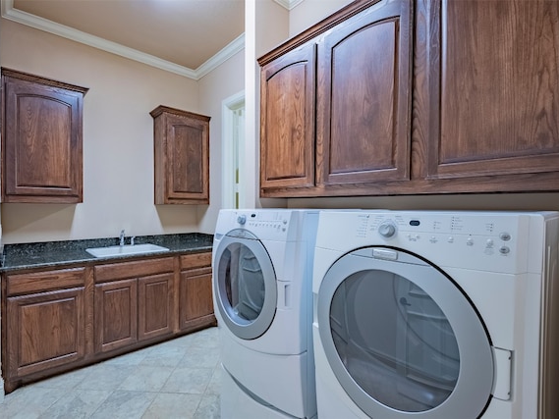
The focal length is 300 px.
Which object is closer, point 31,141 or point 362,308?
point 362,308

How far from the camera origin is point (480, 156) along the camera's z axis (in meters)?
1.06

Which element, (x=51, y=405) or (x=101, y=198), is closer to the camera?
(x=51, y=405)

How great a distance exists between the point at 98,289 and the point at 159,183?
125 cm

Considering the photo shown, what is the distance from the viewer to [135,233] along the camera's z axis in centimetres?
306

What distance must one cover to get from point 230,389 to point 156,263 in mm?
1347

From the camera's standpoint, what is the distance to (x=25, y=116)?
2.17m

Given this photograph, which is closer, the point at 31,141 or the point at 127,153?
the point at 31,141

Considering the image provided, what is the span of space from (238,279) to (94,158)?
2.13 metres

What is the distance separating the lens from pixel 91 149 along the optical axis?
9.09 feet

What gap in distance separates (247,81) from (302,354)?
1736 mm

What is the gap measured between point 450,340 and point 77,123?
9.44ft

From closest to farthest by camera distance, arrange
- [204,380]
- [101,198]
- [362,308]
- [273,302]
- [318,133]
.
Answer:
[362,308], [273,302], [318,133], [204,380], [101,198]

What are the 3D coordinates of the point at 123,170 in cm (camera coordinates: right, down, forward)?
(-158, -40, 297)

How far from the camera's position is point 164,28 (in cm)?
264

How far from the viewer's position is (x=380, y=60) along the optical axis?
1342mm

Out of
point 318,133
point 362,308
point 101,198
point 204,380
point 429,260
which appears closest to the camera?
point 429,260

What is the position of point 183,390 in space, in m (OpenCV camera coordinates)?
(-0.64, 1.20, 1.97)

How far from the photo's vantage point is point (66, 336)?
81.8 inches

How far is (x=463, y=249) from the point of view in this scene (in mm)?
810

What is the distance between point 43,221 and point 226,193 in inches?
64.0

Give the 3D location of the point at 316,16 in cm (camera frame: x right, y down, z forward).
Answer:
(25, -131, 202)

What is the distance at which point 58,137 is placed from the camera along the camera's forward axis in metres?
2.32
